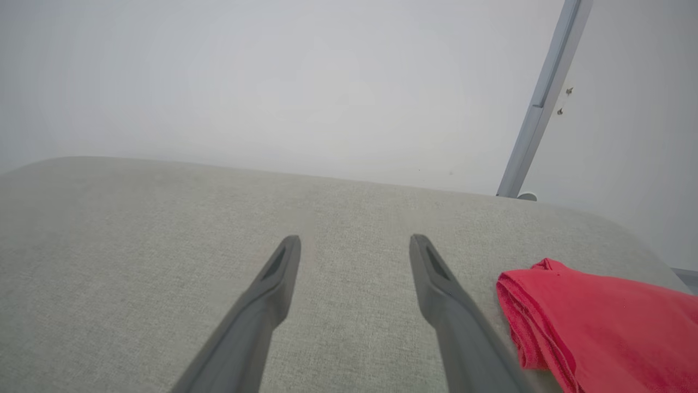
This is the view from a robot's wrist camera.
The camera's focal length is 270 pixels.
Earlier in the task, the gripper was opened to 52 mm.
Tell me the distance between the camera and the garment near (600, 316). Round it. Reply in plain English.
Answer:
Somewhere near 19 cm.
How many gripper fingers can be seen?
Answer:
Two gripper fingers can be seen.
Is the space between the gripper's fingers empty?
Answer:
Yes, nothing is held between the fingers.
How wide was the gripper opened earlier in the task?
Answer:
The gripper was opened to 52 mm.
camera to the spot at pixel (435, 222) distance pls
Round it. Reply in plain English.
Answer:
The spot at pixel (435, 222) sits about 33 cm away.
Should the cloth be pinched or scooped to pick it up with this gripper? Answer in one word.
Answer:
Pinched
